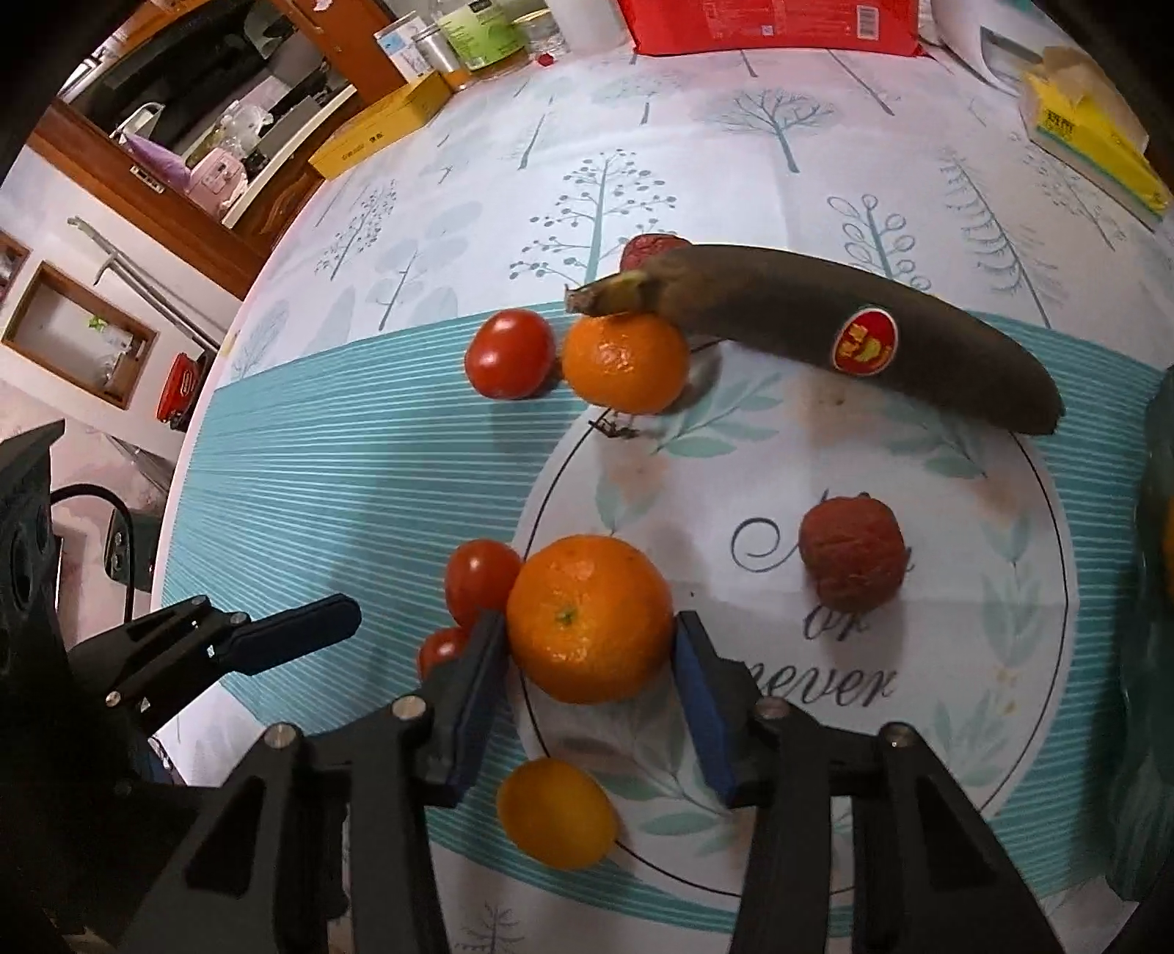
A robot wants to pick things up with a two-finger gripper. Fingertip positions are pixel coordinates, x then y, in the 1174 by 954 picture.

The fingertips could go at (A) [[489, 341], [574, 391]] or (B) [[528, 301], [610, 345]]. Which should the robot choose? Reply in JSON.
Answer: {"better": "A", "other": "slips"}

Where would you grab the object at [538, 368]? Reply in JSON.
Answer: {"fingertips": [[462, 403], [593, 361]]}

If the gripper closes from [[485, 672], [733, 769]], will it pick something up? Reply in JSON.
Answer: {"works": false, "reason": "misses"}

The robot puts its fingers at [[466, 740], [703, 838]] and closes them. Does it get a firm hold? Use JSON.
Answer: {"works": true}

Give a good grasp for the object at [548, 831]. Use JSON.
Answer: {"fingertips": [[508, 735], [639, 864]]}

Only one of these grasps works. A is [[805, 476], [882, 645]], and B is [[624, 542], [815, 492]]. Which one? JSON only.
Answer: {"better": "A", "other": "finger_hits_object"}

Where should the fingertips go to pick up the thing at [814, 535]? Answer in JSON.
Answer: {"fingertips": [[792, 483], [891, 639]]}

